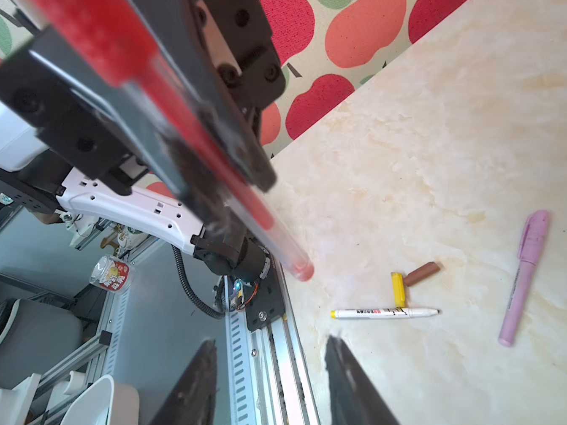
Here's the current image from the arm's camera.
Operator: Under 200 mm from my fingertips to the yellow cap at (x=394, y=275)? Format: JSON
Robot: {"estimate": false}
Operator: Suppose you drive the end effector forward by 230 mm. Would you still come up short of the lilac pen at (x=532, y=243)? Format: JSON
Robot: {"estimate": false}
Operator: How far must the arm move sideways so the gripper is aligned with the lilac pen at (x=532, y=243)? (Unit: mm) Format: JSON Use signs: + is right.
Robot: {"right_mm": 270}
